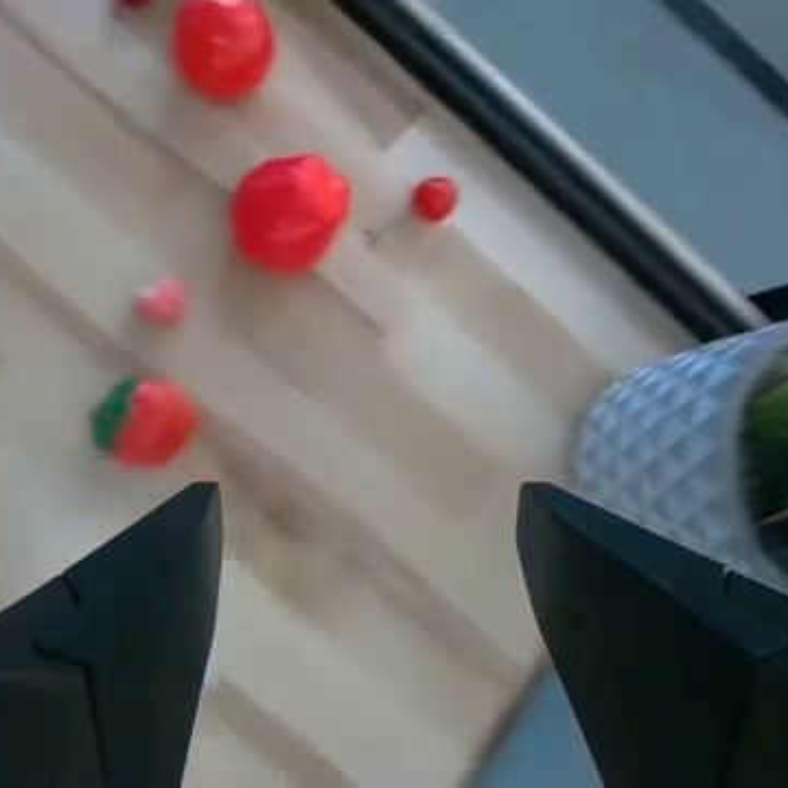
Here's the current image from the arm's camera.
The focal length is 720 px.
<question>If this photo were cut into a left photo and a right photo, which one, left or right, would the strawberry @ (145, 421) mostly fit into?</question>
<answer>Left</answer>
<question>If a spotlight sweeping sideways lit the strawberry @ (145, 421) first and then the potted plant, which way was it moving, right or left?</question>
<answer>Right</answer>
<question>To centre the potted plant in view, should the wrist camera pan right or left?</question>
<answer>Right</answer>
